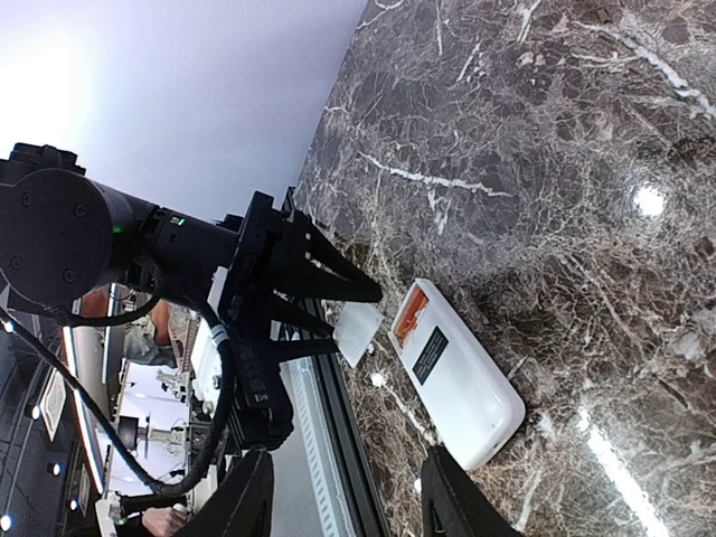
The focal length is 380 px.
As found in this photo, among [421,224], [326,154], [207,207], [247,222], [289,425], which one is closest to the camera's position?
[289,425]

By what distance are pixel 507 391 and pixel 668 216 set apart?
0.114m

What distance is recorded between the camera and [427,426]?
246 mm

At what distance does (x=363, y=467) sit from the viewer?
0.312 m

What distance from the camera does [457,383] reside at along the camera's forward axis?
20.5cm

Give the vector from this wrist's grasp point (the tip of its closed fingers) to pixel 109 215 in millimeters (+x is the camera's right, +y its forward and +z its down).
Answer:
(-94, 37, -73)

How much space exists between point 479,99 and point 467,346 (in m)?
0.180

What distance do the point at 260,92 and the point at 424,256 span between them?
52.9 centimetres

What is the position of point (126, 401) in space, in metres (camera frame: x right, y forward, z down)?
(-2.158, 3.187, 1.288)

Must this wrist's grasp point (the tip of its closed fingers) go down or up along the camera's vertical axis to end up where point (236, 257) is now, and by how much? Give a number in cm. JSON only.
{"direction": "up", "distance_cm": 5.8}

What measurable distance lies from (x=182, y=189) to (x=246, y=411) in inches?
26.37

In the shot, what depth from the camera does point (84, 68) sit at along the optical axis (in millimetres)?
541

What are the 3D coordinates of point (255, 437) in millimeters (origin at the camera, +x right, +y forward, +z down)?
(-41, 157, 75)

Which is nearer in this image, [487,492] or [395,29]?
[487,492]

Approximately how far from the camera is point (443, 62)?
311mm

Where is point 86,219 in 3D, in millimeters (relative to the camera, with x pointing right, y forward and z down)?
(-103, 127, -20)

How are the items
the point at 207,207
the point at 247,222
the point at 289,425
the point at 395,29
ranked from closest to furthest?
the point at 289,425
the point at 247,222
the point at 395,29
the point at 207,207

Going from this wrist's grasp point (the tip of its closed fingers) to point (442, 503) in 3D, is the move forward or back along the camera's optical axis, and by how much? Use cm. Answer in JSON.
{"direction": "back", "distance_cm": 2.0}

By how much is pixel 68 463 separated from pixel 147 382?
7.684 ft

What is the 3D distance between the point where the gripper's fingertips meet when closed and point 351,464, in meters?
0.270

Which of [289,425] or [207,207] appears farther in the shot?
[207,207]

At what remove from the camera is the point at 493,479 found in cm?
18.1

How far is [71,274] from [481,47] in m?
0.312

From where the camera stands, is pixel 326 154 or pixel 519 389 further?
pixel 326 154

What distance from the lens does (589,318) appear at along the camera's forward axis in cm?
15.3

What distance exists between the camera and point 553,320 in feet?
0.568

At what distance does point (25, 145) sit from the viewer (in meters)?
0.173
